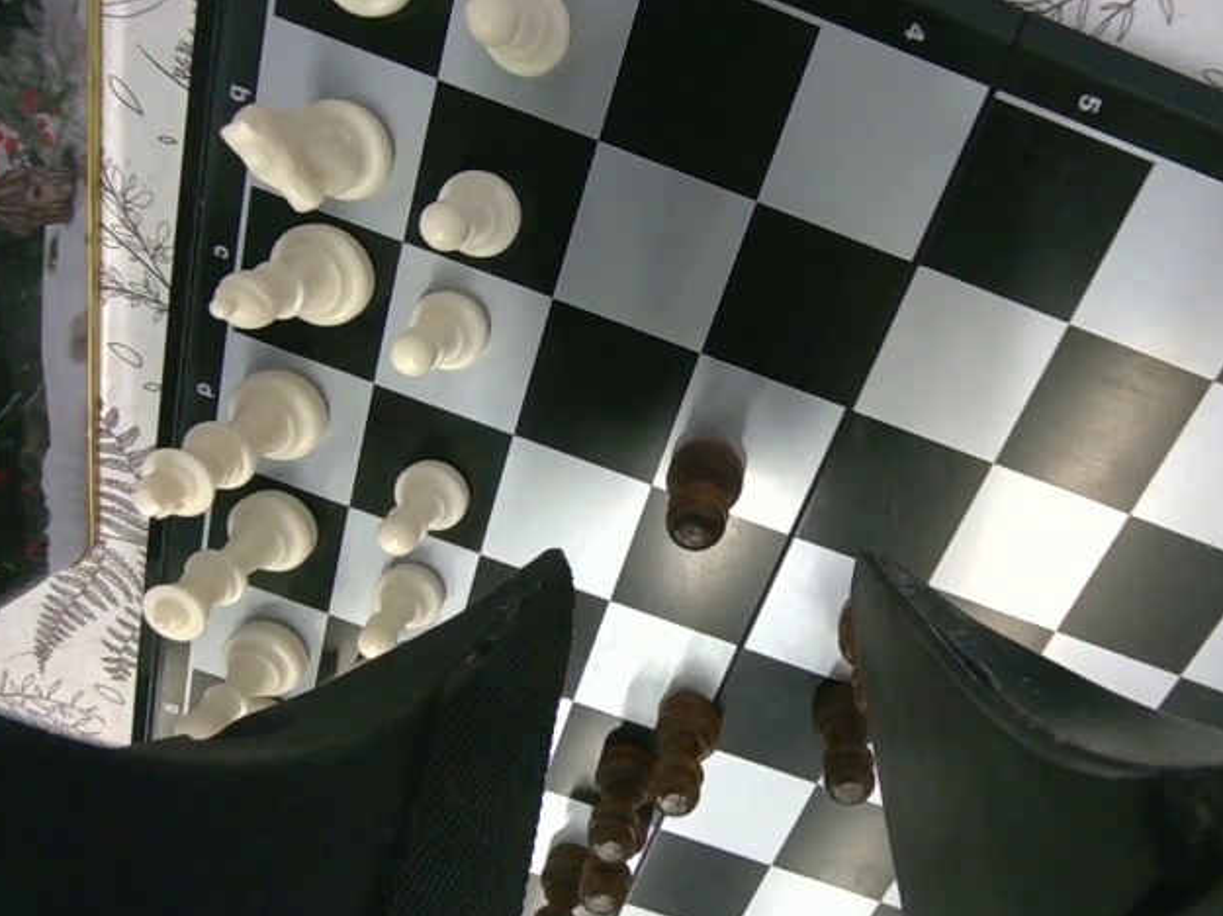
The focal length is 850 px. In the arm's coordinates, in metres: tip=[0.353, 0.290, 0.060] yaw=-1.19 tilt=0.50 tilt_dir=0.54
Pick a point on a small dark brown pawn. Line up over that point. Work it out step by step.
Small dark brown pawn: at (707, 462)
Going straight down, the gripper lands at: (724, 512)
Gap right in the picture ≈ -0.004 m
Gap up in the picture ≈ 0.008 m
Picture right, in the arm's axes = (cos(yaw), sin(yaw)) = (cos(-1.19), sin(-1.19)) = (0.372, -0.928)
Picture up, in the arm's axes = (-sin(yaw), cos(yaw)) = (0.928, 0.372)
Move = gap right · picture right + gap up · picture up = -0.004 · (0.372, -0.928) + 0.008 · (0.928, 0.372) = (0.006, 0.007) m
Target = tip + move = (0.353, 0.290) + (0.006, 0.007) = (0.359, 0.297) m
Distance to move = √(0.006² + 0.007²) = 0.009 m
Lined up to begin with (within 0.02 m)? 0.009 < 0.02, so yes
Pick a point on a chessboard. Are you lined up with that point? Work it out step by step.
Chessboard: at (1098, 345)
Going straight down, the gripper lands at: (724, 512)
Gap right in the picture ≈ 0.072 m
Gap up in the picture ≈ 0.032 m
Picture right, in the arm's axes = (cos(yaw), sin(yaw)) = (cos(-1.19), sin(-1.19)) = (0.372, -0.928)
Picture up, in the arm's axes = (-sin(yaw), cos(yaw)) = (0.928, 0.372)
Move = gap right · picture right + gap up · picture up = 0.072 · (0.372, -0.928) + 0.032 · (0.928, 0.372) = (0.056, -0.055) m
Target = tip + move = (0.353, 0.290) + (0.056, -0.055) = (0.409, 0.235) m
Distance to move = √(0.056² + (-0.055)²) = 0.078 m
Lined up (within 0.02 m)? 0.078 ≥ 0.02, so no
